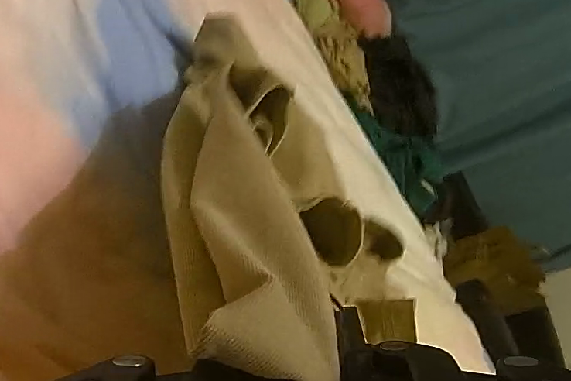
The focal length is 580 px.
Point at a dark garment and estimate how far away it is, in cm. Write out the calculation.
Position in the image: (404, 94)
Opposite edges: (391, 35), (411, 135)
Apparent span = sqrt((411 - 391)^2 + (135 - 35)^2) = 102 px
Real span: about 28.7 cm
Depth = focal length * real span / apparent span = 580 * 28.7 / 102 = 163.2 cm
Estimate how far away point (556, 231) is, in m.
2.107
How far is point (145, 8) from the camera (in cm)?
35.7
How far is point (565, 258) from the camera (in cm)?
215.3
